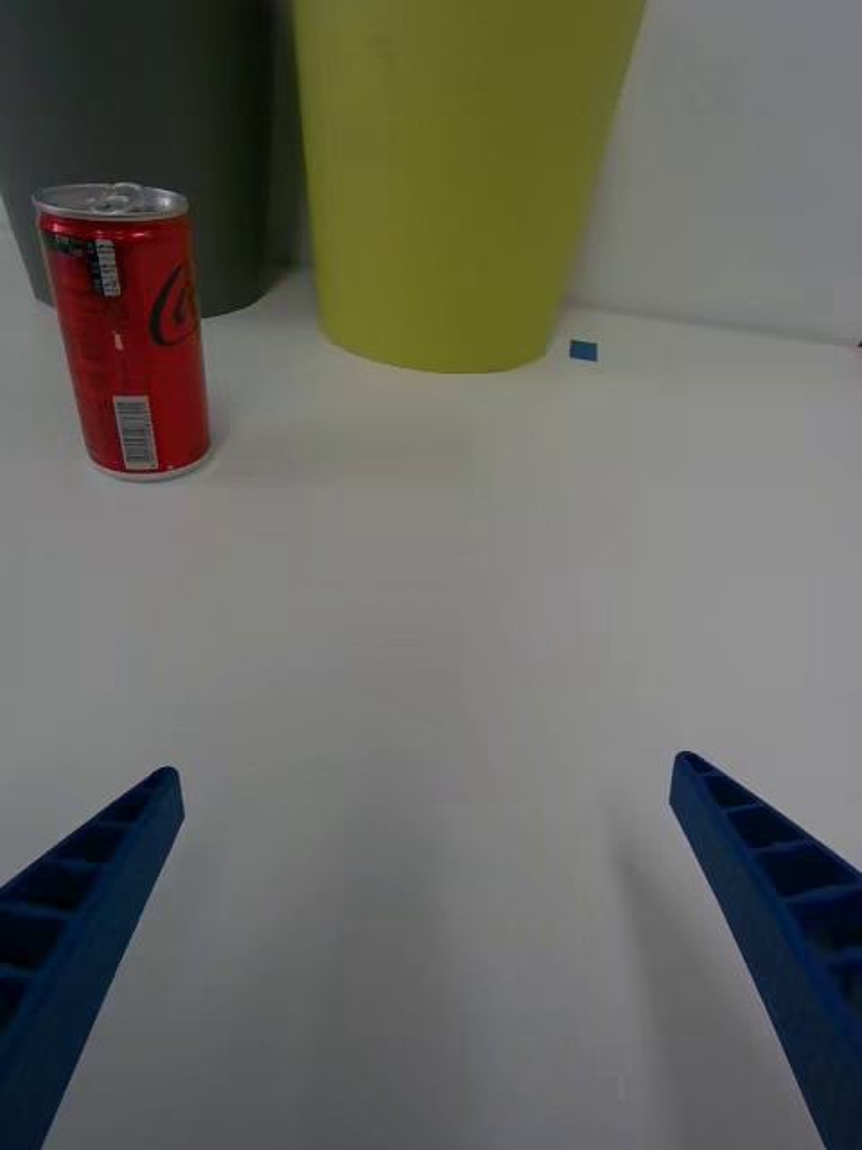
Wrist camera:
The can length, in inches? 4.3
What does the can measure across, in inches? 2.0
Of the two, the can and the gray bin at <155, 146>, which is closest to the camera? can
Find the depth of the light green bin at <462, 169>. Measure in inches. 13.9
